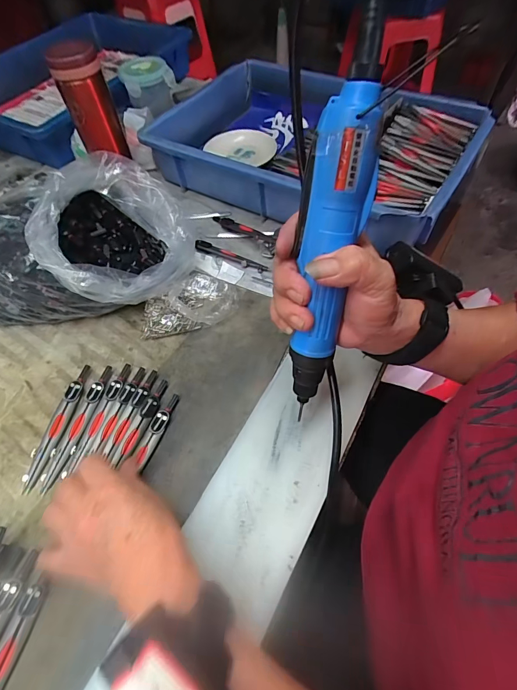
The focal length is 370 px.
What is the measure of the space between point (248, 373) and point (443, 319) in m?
0.197

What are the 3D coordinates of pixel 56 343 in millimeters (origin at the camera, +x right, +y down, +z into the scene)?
(-239, -2, 438)

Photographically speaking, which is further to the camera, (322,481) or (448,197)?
(448,197)

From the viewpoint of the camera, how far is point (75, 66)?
45.5 centimetres

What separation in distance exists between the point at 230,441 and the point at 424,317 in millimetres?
205

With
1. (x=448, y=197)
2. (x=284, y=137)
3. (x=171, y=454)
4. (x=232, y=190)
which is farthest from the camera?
(x=284, y=137)

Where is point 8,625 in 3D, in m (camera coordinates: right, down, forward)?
(-0.188, 0.211, 0.280)

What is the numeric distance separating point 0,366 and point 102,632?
300 millimetres

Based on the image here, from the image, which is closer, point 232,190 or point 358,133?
point 358,133

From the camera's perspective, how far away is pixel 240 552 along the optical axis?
0.977ft

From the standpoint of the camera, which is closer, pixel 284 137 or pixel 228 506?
pixel 228 506

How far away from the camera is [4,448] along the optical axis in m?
0.369

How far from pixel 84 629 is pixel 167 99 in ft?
2.511

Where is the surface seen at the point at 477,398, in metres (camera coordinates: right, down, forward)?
(0.161, 0.039, 0.273)

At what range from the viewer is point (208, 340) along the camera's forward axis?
42.8 cm

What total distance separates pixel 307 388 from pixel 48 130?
61.2 cm

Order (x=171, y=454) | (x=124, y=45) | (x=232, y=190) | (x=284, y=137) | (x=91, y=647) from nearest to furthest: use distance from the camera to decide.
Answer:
(x=91, y=647) → (x=171, y=454) → (x=232, y=190) → (x=284, y=137) → (x=124, y=45)

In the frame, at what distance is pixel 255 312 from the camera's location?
443 mm

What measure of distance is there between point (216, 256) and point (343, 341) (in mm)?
277

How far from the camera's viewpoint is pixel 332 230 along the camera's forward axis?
0.224 m

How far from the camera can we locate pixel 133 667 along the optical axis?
0.555 ft

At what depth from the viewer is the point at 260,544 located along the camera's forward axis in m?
0.300

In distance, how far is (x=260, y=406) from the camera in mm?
369
